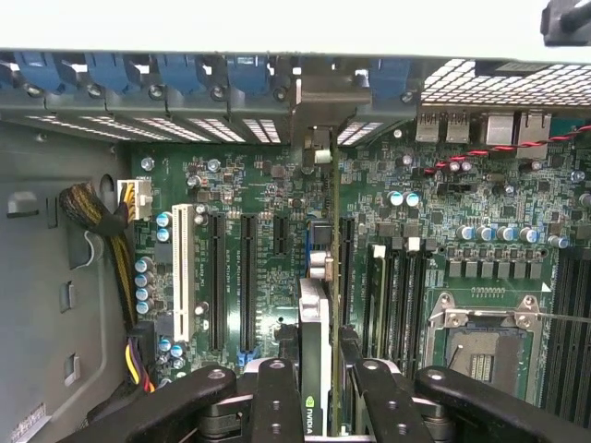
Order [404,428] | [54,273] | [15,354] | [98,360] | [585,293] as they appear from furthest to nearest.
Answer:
[585,293]
[98,360]
[54,273]
[15,354]
[404,428]

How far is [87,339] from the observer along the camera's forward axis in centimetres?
19.8

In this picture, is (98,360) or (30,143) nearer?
(30,143)

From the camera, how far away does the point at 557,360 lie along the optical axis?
0.788ft

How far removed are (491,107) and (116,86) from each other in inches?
6.96

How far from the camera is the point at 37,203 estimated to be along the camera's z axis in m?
0.156

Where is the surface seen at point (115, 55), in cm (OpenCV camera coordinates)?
(-5.1, -4.9, 10.4)

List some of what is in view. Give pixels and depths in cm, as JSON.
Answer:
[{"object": "gpu", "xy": [315, 317], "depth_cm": 13.6}]

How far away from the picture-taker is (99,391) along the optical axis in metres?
0.210

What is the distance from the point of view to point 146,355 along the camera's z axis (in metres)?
0.226

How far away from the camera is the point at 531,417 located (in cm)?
8.0

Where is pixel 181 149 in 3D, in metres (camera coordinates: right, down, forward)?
(-0.071, -0.048, 0.227)

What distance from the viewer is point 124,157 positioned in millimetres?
230

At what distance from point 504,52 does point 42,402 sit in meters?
0.216

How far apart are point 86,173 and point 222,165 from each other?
76 millimetres

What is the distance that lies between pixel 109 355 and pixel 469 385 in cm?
20.7

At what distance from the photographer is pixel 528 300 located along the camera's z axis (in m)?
0.239

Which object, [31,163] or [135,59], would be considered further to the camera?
[31,163]
